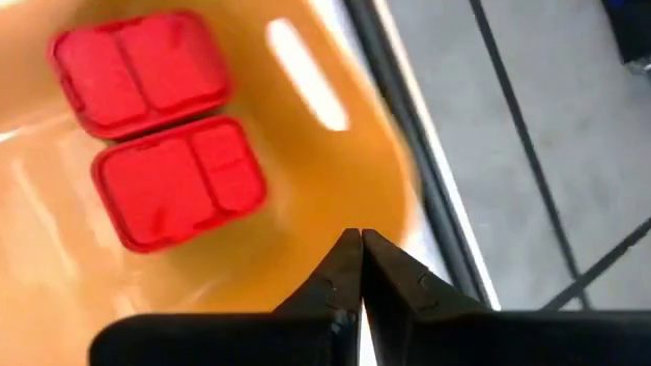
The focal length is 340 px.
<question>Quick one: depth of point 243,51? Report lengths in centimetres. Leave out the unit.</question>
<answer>18</answer>
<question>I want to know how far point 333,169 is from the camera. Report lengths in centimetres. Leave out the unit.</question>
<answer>19</answer>
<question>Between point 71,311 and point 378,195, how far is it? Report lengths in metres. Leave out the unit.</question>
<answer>0.19</answer>
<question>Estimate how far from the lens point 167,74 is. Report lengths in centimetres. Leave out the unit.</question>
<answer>15</answer>
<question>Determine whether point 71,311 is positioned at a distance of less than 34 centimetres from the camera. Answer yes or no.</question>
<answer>yes</answer>
